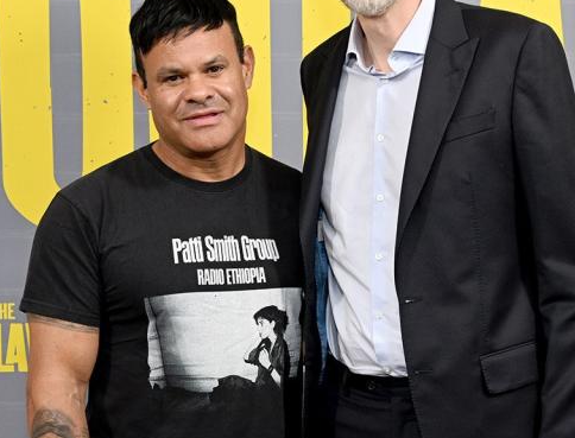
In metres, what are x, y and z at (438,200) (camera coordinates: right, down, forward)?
(0.22, -0.03, 1.58)

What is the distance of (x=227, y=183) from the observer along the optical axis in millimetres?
1747

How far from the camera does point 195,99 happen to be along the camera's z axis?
168 centimetres

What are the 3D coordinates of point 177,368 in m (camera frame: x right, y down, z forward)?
(-0.17, 0.23, 1.66)

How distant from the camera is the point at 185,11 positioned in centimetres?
171

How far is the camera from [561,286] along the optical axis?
1527 mm

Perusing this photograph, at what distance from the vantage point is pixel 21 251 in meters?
2.61

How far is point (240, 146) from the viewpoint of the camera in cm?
178

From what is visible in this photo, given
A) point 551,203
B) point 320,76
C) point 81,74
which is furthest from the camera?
point 81,74

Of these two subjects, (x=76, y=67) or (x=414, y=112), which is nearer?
(x=414, y=112)

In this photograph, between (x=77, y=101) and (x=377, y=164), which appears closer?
(x=377, y=164)

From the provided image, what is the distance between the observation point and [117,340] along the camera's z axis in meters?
1.68

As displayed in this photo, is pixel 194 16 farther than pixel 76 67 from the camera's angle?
No

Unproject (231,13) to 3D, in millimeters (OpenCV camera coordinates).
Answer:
(-91, -333, 1775)

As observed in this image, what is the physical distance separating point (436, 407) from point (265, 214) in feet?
1.36

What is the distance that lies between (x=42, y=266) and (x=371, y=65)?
1.97 feet

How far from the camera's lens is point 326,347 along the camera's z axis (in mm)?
1770

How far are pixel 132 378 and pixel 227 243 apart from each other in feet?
0.82

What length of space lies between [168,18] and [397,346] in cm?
62

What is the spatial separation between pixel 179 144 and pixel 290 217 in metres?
0.22

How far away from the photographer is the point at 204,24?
1716 mm

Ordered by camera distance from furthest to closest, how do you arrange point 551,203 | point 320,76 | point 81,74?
point 81,74 > point 320,76 > point 551,203

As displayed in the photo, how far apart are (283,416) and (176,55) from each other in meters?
0.59
